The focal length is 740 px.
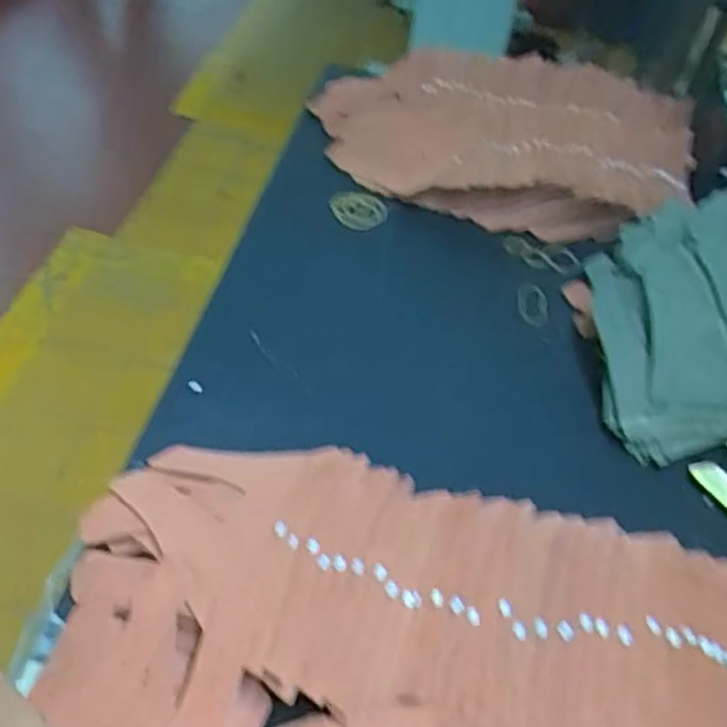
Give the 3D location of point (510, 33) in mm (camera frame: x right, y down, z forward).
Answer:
(533, -1194, 2684)

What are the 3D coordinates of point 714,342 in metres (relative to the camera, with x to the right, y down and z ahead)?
(0.316, -0.019, 0.668)

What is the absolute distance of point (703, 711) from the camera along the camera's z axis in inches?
17.92

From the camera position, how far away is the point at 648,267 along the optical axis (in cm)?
69.8

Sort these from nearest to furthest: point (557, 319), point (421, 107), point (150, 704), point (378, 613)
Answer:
point (150, 704) < point (378, 613) < point (557, 319) < point (421, 107)

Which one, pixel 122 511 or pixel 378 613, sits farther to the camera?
pixel 122 511

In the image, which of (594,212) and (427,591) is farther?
(594,212)

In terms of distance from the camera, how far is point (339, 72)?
1083mm

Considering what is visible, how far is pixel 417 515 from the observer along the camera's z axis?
20.89 inches

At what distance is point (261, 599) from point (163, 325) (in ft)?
4.170

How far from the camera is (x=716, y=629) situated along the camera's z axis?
20.45 inches

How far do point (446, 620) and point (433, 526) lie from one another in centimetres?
6.7

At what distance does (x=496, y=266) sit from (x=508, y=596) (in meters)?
0.414

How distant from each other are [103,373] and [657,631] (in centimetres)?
134.6

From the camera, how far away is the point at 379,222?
0.868 metres

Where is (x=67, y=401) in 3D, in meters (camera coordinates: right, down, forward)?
(-0.616, 0.079, 1.544)

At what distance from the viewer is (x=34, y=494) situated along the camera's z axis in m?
1.463

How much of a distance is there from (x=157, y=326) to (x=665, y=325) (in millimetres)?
1236

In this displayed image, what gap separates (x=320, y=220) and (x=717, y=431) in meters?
0.478

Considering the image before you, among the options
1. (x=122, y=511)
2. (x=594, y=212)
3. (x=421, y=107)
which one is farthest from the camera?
(x=421, y=107)

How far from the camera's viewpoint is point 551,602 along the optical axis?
0.495 m

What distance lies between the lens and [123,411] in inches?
61.06
